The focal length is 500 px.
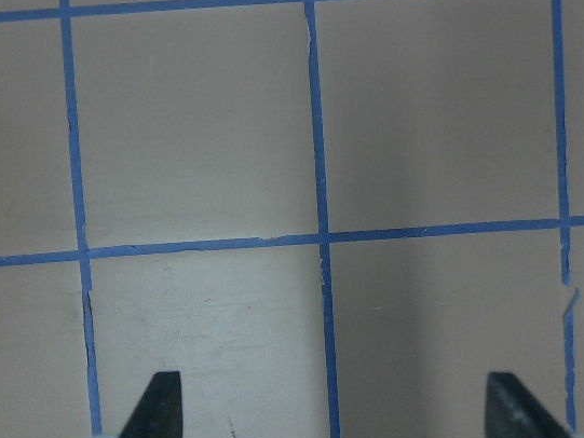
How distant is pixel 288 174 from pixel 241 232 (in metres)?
0.076

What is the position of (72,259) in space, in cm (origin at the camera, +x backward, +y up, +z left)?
(-50.7, -4.1, 22.1)

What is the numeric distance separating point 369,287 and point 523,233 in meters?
0.163

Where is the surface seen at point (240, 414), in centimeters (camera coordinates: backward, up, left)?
(-51.8, -20.0, 5.3)

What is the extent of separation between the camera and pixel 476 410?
516mm

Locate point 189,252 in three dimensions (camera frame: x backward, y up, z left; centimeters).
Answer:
(-50.6, -3.4, 10.4)

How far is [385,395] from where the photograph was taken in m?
0.516

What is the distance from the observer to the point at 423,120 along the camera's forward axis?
49.5 cm

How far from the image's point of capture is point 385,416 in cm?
51.8

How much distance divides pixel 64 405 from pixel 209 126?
1.056 feet

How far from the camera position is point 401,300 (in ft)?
1.669

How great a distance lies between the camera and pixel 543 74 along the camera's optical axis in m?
0.490

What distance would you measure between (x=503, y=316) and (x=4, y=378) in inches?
20.17

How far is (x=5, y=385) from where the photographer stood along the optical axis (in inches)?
20.33

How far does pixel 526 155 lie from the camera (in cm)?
49.6

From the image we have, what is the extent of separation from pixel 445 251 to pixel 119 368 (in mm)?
352

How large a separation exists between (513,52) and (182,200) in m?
0.360

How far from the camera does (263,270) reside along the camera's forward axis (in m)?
0.507
